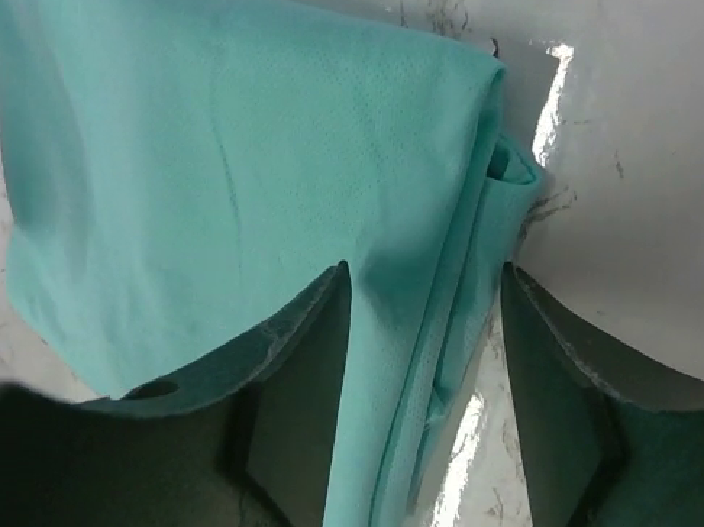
<question>What's the straight-line gap from fingertip to the teal cloth at (213, 142)?
a) 0.08m
b) 0.05m
c) 0.27m
d) 0.15m</question>
<answer>a</answer>
